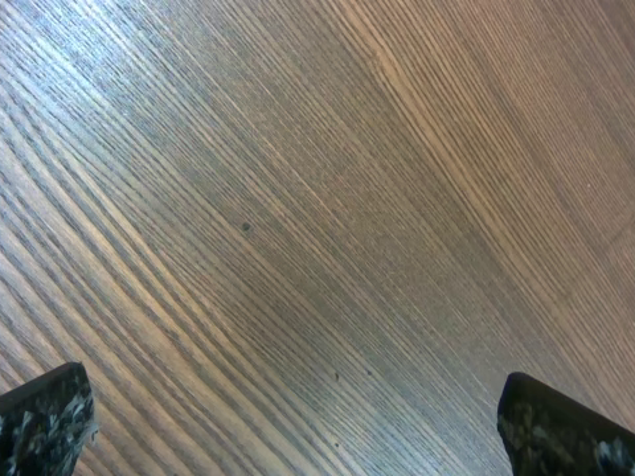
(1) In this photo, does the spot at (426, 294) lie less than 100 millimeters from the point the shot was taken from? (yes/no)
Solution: no
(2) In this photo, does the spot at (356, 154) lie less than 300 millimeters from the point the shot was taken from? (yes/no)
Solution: yes
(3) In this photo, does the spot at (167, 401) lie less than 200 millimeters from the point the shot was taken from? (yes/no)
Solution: yes
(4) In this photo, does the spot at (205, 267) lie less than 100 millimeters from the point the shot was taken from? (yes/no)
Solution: no
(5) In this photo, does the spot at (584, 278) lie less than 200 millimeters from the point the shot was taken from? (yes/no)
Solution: no
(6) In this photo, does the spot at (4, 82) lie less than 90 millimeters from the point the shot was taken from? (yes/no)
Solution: no
